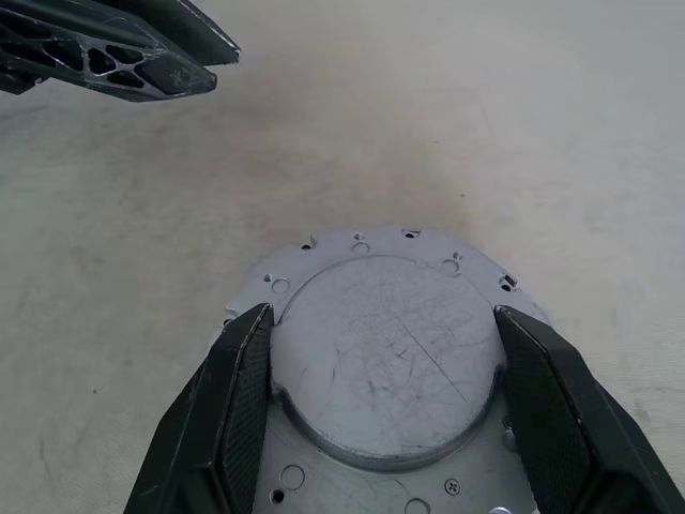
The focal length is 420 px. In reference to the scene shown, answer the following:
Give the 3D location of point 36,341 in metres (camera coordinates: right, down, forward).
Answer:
(-0.101, 0.028, 0.140)

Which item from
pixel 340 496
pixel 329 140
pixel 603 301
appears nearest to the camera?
pixel 340 496

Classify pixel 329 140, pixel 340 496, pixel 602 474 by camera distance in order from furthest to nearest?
pixel 329 140, pixel 340 496, pixel 602 474

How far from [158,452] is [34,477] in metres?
0.08

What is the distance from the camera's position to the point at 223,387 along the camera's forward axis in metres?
0.07

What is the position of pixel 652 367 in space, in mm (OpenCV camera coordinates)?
(91, 32, 121)

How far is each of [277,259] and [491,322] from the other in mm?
59

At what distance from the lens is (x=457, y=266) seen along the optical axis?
113 millimetres

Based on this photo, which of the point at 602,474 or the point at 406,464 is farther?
the point at 406,464

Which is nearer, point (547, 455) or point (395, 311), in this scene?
point (547, 455)

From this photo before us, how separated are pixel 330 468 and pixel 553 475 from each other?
4.1 cm

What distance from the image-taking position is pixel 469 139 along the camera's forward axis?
0.19 meters

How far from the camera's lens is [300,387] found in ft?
0.30

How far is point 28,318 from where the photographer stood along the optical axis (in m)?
0.15

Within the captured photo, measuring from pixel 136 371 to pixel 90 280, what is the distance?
0.05 meters

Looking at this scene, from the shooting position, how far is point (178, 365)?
13.1 centimetres

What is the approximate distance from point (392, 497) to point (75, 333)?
0.12 metres

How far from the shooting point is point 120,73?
0.11m

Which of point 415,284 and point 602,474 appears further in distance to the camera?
point 415,284

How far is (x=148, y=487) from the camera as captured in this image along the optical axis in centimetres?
5.9

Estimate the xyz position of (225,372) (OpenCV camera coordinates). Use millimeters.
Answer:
(-20, 21, 76)

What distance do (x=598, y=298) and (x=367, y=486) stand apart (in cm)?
10.3

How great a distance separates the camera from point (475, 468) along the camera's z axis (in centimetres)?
8.4
